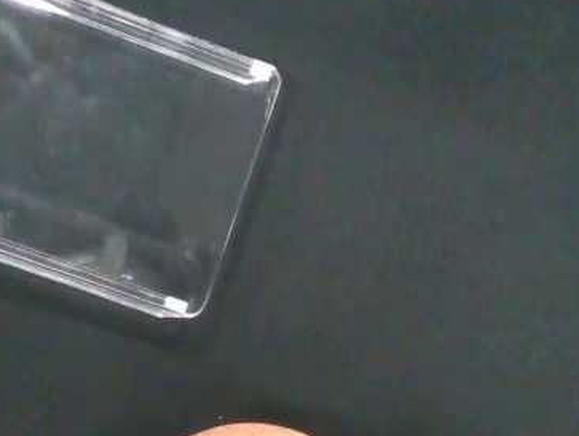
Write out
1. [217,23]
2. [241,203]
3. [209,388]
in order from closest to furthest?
[209,388] → [241,203] → [217,23]

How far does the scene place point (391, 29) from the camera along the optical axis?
0.36 m

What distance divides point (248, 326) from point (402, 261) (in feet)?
0.19

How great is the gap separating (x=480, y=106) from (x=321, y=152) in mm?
65

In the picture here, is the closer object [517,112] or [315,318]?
[315,318]

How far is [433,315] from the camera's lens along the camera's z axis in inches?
12.70

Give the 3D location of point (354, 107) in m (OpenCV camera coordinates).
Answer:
(0.023, -0.039, 0.345)

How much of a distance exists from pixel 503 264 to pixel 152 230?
120mm

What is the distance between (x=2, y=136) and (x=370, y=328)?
5.24 inches

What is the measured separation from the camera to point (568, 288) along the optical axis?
33.7 cm

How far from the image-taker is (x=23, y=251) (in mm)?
298

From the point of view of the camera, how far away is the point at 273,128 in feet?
1.10

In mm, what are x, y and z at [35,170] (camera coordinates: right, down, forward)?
(-80, -15, 308)

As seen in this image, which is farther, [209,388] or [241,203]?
[241,203]

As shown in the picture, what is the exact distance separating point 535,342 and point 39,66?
188mm

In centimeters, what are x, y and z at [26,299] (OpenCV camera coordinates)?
(-8.0, 2.5, 29.4)

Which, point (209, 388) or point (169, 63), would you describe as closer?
point (209, 388)

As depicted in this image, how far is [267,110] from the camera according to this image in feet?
1.10

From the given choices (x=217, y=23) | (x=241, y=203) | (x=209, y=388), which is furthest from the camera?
(x=217, y=23)

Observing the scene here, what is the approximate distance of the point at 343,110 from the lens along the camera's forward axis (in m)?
0.34

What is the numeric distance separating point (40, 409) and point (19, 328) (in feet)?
0.08

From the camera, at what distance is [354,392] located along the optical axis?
0.31 metres

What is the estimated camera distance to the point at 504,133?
0.35m
